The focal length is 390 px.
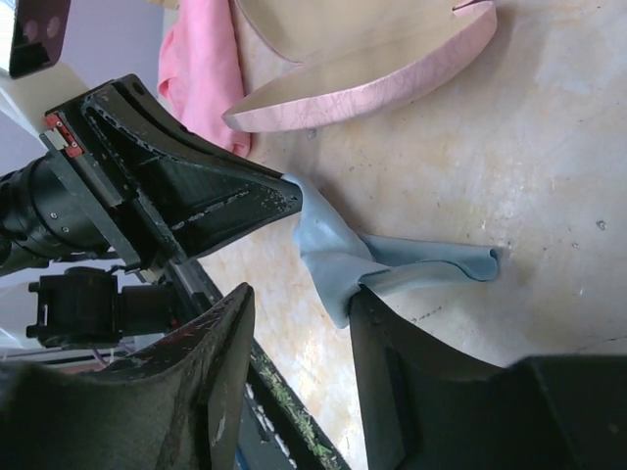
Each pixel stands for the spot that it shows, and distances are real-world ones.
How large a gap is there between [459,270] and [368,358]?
5.9 cm

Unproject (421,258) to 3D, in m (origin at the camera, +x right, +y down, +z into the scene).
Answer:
(0.044, 0.008, 0.156)

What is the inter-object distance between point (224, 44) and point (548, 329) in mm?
319

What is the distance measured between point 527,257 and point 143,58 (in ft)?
2.33

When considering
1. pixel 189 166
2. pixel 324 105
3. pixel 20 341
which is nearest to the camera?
pixel 324 105

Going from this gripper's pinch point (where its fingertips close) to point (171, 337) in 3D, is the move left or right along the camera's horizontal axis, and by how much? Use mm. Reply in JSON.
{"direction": "left", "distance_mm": 30}

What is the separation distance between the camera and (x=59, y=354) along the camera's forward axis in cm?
65.5

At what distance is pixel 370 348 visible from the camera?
0.10 metres

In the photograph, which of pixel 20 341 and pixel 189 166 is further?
pixel 20 341

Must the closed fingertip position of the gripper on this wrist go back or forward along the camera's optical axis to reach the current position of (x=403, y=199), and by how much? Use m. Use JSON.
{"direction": "forward", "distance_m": 0.022}

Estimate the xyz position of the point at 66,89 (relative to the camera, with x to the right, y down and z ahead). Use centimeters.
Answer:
(-12.5, -7.5, 19.2)

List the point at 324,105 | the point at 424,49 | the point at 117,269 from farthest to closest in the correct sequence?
the point at 117,269 > the point at 424,49 > the point at 324,105

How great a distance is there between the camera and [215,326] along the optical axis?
3.82 inches

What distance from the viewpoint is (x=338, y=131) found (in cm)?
21.3

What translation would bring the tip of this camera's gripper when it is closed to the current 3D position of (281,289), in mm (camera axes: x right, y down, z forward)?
(-18, 15, 119)

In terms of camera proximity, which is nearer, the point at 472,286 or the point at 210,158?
the point at 472,286

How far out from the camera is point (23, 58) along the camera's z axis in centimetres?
17.2

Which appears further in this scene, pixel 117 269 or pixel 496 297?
pixel 117 269

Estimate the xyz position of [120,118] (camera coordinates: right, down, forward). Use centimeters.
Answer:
(-9.2, -5.7, 18.2)

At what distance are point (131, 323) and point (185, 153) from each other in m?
0.32

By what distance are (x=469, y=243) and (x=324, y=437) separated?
16.0 cm

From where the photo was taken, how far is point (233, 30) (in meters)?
0.34

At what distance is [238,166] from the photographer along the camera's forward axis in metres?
0.21

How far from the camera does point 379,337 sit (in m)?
0.09

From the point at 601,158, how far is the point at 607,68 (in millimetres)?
25

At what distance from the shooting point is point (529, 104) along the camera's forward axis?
4.89 inches

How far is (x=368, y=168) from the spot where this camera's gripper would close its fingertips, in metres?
0.08
